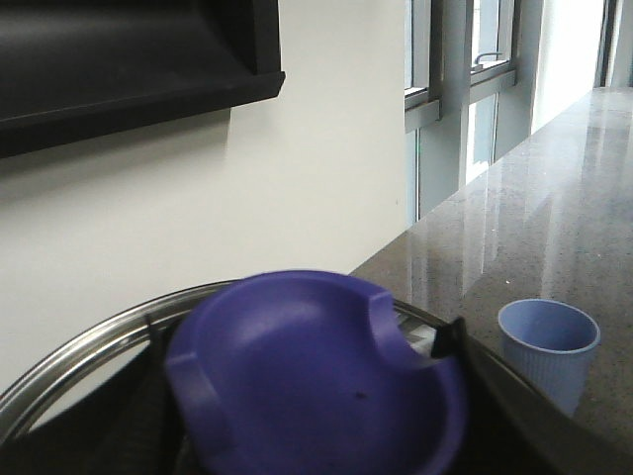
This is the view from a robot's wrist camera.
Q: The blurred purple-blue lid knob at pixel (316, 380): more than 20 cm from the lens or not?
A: No.
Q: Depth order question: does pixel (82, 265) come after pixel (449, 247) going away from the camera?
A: No.
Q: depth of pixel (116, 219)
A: The camera is 42.2 cm from pixel (116, 219).
